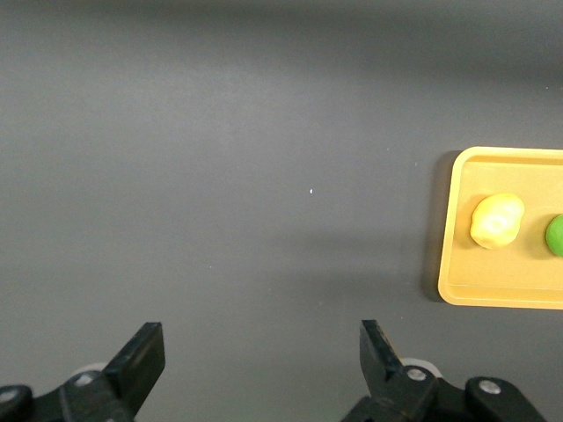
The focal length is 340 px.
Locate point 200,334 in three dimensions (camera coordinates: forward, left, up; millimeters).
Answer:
(624, 154, -220)

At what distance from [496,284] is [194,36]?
65.7 centimetres

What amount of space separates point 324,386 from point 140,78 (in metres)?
0.63

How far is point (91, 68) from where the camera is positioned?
54.4cm

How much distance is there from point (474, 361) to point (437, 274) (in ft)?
0.62

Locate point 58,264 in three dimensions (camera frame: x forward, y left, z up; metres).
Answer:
(0.604, 0.403, -0.088)

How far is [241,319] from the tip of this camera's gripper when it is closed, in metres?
0.48

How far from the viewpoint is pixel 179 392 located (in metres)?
0.65

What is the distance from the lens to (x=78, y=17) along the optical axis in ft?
1.74

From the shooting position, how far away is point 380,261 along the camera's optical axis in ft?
1.95

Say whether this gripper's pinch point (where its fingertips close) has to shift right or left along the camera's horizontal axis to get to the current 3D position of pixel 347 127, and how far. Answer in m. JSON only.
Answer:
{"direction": "right", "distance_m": 0.112}

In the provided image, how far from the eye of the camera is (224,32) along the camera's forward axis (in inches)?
20.92

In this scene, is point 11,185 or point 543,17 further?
point 11,185

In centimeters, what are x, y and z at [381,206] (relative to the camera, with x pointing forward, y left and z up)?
(57.6, -16.4, 1.5)

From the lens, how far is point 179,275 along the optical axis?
1.983ft

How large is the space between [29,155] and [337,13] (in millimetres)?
556

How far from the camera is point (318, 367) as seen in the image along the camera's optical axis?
63.2cm

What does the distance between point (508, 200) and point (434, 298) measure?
206mm

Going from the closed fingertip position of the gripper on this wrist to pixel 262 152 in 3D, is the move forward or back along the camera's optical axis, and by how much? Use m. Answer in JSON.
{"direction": "forward", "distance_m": 0.399}

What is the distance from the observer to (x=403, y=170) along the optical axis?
0.56 meters

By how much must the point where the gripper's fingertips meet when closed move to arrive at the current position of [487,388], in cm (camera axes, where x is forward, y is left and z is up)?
(-6.8, -6.8, 1.3)

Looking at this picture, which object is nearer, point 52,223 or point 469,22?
point 469,22

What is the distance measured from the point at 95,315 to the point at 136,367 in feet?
1.94

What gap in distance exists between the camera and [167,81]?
545 mm

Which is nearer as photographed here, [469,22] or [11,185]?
[469,22]
